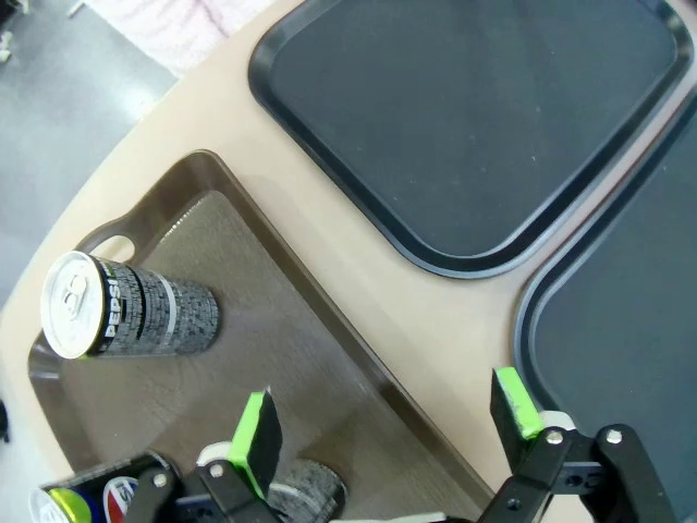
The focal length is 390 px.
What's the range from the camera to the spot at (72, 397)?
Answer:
0.285 metres
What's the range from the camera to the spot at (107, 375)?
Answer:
0.278 metres
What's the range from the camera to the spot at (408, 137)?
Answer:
0.251 metres
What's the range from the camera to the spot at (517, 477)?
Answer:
0.077 metres
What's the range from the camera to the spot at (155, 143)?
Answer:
0.293 metres
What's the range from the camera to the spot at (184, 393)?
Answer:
0.262 metres
